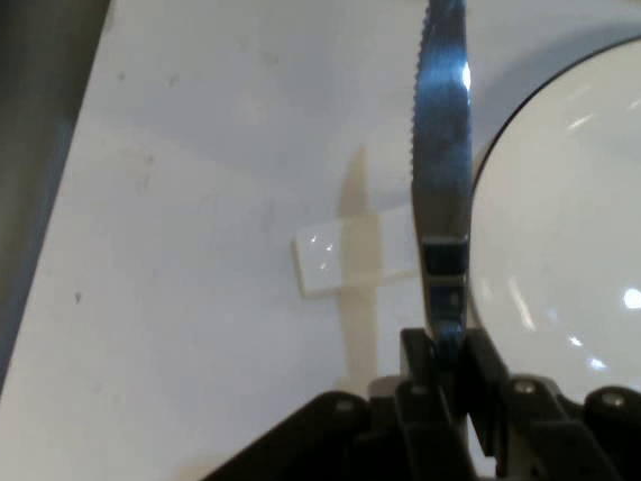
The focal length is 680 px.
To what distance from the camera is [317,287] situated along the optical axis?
306mm

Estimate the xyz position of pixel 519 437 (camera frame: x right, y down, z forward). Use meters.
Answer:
(0.034, 0.034, 0.117)

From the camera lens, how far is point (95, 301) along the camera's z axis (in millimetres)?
336

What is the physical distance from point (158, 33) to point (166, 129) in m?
0.055

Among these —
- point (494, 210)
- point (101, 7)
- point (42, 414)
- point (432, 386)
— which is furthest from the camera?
point (101, 7)

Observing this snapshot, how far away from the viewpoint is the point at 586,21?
1.083ft

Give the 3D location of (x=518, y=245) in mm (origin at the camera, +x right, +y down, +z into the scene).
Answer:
(86, 2, 296)

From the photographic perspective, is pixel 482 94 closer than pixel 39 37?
Yes

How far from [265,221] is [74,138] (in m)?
0.113

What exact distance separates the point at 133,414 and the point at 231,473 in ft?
0.747

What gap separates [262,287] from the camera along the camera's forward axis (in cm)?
32.5

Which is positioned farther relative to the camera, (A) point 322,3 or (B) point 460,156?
(A) point 322,3

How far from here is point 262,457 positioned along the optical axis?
0.376 feet

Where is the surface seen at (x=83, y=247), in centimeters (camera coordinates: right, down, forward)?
(-11.9, 0.4, 34.3)

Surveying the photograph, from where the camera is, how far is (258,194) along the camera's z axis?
1.101 ft

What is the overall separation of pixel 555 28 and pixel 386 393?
0.253 metres

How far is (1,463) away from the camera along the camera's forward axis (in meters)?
0.325

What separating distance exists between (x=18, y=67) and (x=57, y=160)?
0.060 m

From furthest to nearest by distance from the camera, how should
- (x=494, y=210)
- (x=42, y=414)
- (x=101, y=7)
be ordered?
(x=101, y=7) > (x=42, y=414) > (x=494, y=210)

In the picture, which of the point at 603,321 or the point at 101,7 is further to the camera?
the point at 101,7

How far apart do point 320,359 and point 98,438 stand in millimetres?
111

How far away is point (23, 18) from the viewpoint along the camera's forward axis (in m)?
0.380

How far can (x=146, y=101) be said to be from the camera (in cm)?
35.6
